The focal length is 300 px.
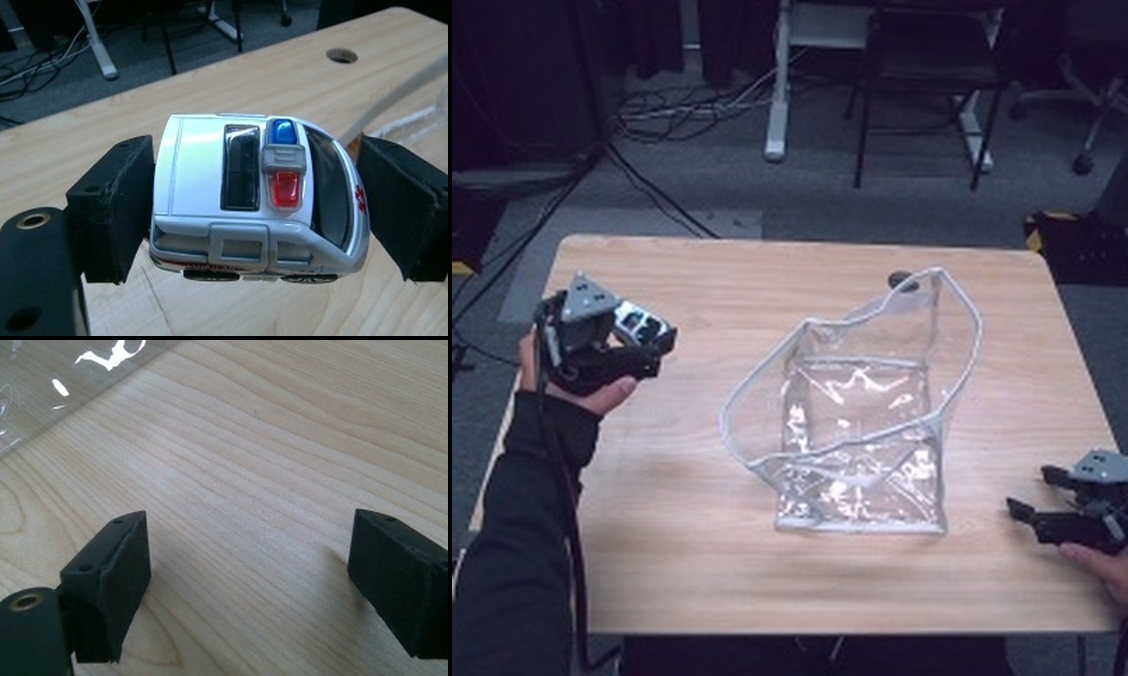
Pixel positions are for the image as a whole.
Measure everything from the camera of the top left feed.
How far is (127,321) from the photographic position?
23.1cm

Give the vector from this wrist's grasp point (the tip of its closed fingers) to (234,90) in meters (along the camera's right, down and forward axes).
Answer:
(0.006, -0.103, 0.312)

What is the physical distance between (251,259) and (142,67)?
5.838 ft

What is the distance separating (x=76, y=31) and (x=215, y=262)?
7.282ft

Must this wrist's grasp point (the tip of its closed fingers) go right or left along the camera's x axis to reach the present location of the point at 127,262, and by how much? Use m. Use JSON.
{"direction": "left", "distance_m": 0.034}

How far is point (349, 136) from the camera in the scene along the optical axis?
289 millimetres

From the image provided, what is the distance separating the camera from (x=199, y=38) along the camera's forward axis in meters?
1.896

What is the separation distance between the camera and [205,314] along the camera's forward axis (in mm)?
232

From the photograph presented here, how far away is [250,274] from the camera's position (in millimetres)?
85

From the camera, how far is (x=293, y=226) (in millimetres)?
75

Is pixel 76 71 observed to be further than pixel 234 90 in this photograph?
Yes

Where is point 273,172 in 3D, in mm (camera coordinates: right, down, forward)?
(13, 1, 77)

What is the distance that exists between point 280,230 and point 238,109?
0.330m

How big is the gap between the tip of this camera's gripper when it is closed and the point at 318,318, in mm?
180

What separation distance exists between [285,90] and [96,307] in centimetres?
33.4

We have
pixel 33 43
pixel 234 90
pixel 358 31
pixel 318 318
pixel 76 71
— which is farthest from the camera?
pixel 33 43

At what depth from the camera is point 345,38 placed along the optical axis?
0.514m

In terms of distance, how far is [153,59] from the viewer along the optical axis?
5.752 feet

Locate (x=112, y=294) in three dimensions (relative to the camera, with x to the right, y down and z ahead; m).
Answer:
(-0.088, 0.101, 0.244)

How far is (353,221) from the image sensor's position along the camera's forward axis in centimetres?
8.1

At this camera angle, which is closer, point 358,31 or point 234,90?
point 234,90

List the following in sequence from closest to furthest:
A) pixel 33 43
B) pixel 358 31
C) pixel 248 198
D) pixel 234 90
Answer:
1. pixel 248 198
2. pixel 234 90
3. pixel 358 31
4. pixel 33 43

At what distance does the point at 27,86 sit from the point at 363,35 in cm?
167.9

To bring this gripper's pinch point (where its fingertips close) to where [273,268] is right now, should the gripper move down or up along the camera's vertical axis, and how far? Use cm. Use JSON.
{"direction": "down", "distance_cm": 3.1}

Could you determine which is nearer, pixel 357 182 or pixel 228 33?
pixel 357 182

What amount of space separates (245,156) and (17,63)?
2.117m

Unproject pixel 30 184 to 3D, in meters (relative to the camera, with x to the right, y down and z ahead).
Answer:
(-0.200, 0.017, 0.321)
